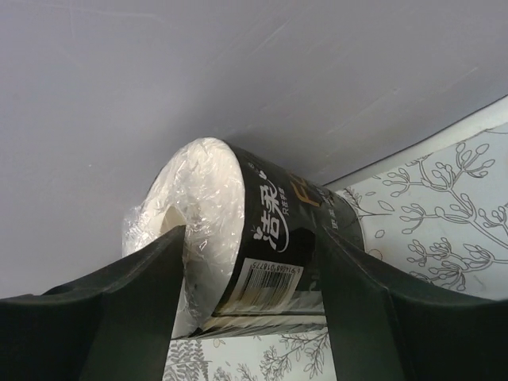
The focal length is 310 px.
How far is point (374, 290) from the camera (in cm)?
7.8
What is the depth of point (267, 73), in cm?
15.1
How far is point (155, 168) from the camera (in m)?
0.223
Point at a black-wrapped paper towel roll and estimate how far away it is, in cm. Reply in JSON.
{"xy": [251, 214], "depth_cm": 12.4}
